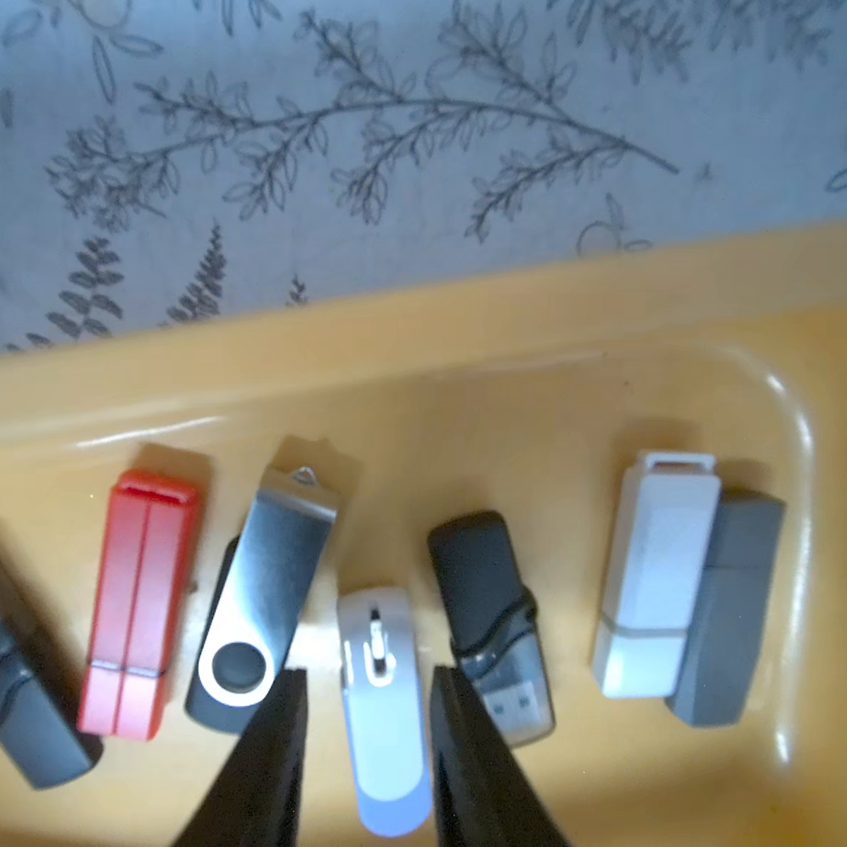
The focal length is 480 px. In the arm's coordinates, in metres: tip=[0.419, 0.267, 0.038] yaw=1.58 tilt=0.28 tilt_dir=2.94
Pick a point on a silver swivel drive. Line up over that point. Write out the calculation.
Silver swivel drive: pixel (267, 587)
Going straight down, the gripper lands at: (369, 668)
Gap right in the picture ≈ -0.021 m
Gap up in the picture ≈ 0.018 m
Picture right, in the arm's axes = (cos(yaw), sin(yaw)) = (cos(1.58), sin(1.58)) = (-0.009, 1.000)
Picture up, in the arm's axes = (-sin(yaw), cos(yaw)) = (-1.000, -0.009)
Move = gap right · picture right + gap up · picture up = -0.021 · (-0.009, 1.000) + 0.018 · (-1.000, -0.009) = (-0.018, -0.021) m
Goal = tip + move = (0.419, 0.267) + (-0.018, -0.021) = (0.401, 0.246) m
Length of the move = √((-0.018)² + (-0.021)²) = 0.028 m
Lined up before the move (within 0.02 m)? 0.028 ≥ 0.02, so no
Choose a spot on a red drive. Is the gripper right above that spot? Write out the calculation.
Red drive: pixel (140, 608)
Going straight down, the gripper lands at: (369, 668)
Gap right in the picture ≈ -0.048 m
Gap up in the picture ≈ 0.013 m
Picture right, in the arm's axes = (cos(yaw), sin(yaw)) = (cos(1.58), sin(1.58)) = (-0.009, 1.000)
Picture up, in the arm's axes = (-sin(yaw), cos(yaw)) = (-1.000, -0.009)
Move = gap right · picture right + gap up · picture up = -0.048 · (-0.009, 1.000) + 0.013 · (-1.000, -0.009) = (-0.013, -0.048) m
Goal = tip + move = (0.419, 0.267) + (-0.013, -0.048) = (0.406, 0.219) m
Length of the move = √((-0.013)² + (-0.048)²) = 0.050 m
Lined up (within 0.02 m)? 0.050 ≥ 0.02, so no
